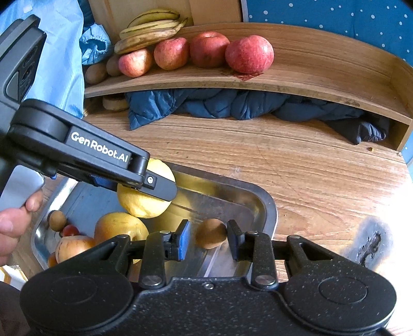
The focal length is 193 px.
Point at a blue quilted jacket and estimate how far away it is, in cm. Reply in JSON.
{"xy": [219, 102], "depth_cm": 27.9}
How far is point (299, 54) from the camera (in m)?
0.247
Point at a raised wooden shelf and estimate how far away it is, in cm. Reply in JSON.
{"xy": [310, 77], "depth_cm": 22.3}
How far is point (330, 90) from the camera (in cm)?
19.8
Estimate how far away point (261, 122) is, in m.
0.274
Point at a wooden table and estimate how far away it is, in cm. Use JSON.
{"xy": [310, 168], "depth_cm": 20.8}
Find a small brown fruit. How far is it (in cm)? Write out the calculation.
Location: (210, 233)
Endpoints: (210, 218), (210, 249)
Size in pixels = 249 - 218 = 31 px
Physical size ~ 2.7 cm
Depth = focal length * physical size / size in pixels = 193 * 2.7 / 31 = 16.8 cm
